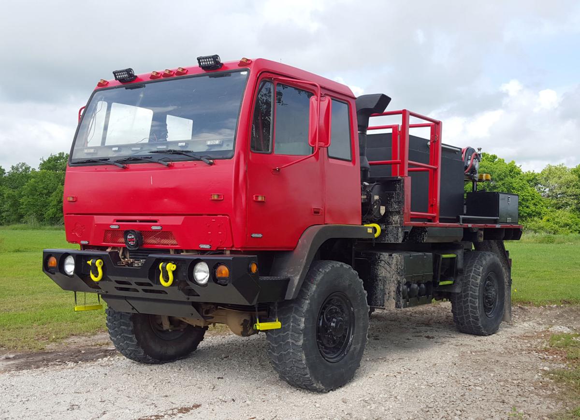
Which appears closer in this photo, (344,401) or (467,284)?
(344,401)

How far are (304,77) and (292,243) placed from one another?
5.46ft

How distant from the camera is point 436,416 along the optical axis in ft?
16.9

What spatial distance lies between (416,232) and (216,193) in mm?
3397

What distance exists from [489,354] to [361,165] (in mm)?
2839

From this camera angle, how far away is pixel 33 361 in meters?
7.08

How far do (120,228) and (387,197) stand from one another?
3.16 m

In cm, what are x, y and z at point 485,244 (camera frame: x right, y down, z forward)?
(309, 54, 964)

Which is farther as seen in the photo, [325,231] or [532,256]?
[532,256]

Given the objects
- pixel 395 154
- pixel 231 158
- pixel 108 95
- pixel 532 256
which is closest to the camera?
pixel 231 158

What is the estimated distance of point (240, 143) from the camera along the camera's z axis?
5.16 metres

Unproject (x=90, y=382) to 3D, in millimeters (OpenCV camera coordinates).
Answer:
(-2009, 1734, 6152)

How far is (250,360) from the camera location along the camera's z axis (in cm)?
711

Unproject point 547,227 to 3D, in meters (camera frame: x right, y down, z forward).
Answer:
(25.63, 1.73, 60.84)

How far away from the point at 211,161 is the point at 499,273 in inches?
232

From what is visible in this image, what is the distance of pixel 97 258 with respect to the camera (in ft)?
18.5

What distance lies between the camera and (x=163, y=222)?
17.7 feet

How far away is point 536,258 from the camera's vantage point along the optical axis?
23.8 meters

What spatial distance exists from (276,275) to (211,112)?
5.22 feet

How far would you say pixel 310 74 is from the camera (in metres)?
6.16

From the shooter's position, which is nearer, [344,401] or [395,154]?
[344,401]

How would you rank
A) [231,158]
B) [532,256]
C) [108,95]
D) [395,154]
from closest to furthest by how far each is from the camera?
[231,158] → [108,95] → [395,154] → [532,256]

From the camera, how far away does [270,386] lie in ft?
20.0
